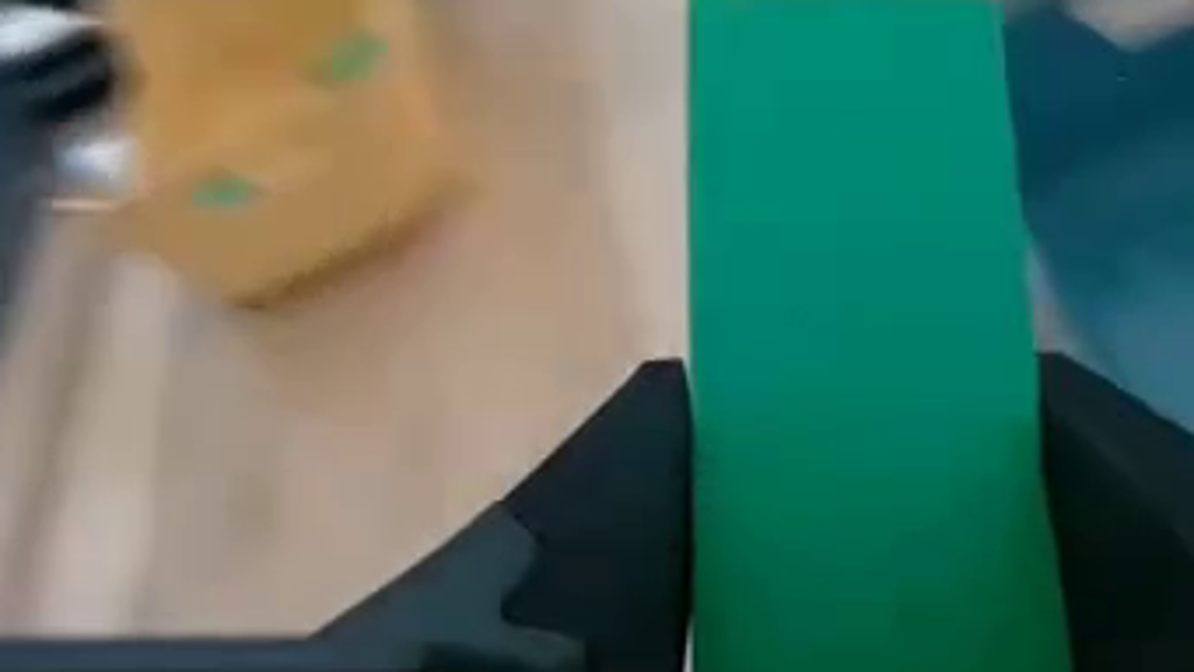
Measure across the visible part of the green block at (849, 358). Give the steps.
Real span ≈ 2.7 cm
Edge pixels: (691, 360), (1034, 357)
Apparent span = √((1034 − 691)² + (360 − 357)²) = 343 px
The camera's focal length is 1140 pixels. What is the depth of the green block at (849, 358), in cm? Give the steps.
Distance from the camera = focal length × real span / apparent span = 1140 × 2.7 / 343 = 9.0 cm
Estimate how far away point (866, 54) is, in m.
0.100
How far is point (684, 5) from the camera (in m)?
0.514
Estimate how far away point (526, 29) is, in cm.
54.5
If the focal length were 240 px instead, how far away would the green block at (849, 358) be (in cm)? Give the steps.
Distance from the camera = focal length × real span / apparent span = 240 × 2.7 / 343 = 1.9 cm
